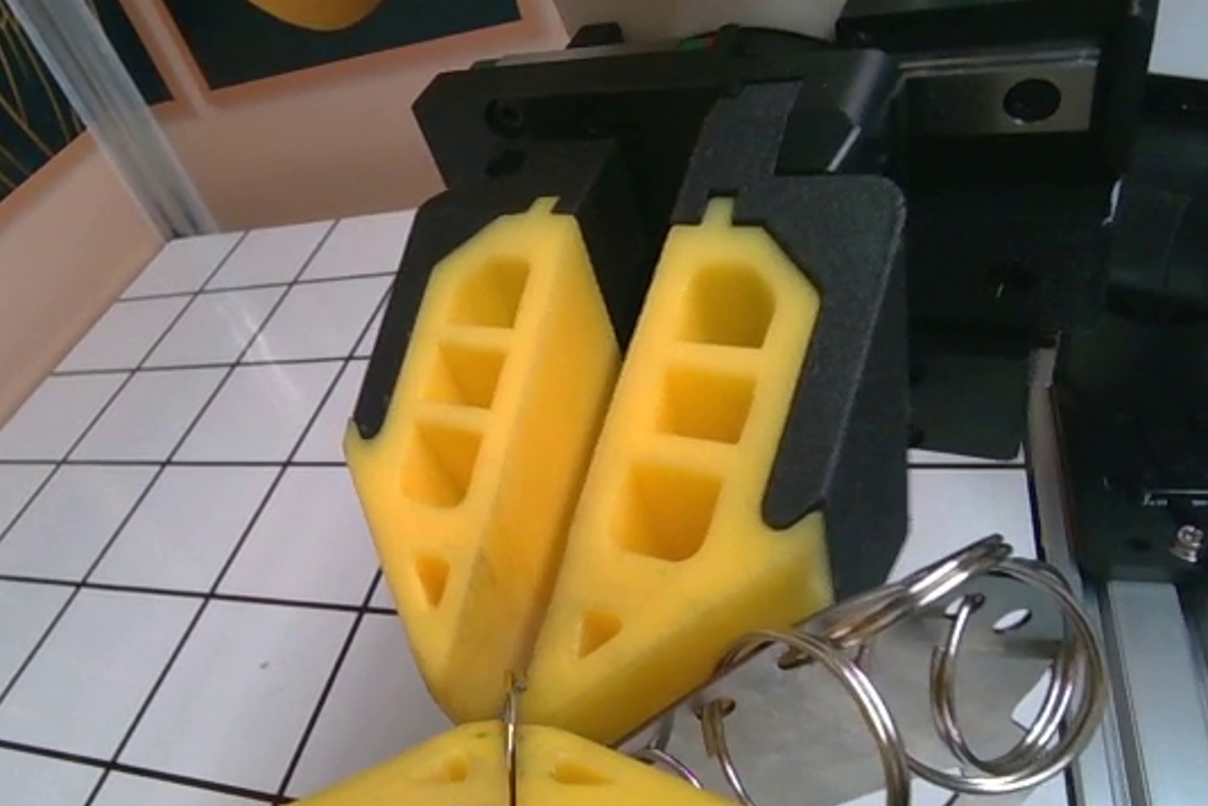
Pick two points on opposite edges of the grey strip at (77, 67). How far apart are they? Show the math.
Physical size ≈ 5.8 cm
Endpoints: (57, 80), (111, 47)
Size in pixels = √((111 − 57)² + (80 − 47)²) = 63 px
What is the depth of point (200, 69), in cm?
79.6
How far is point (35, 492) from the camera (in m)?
0.621
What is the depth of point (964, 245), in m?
0.119
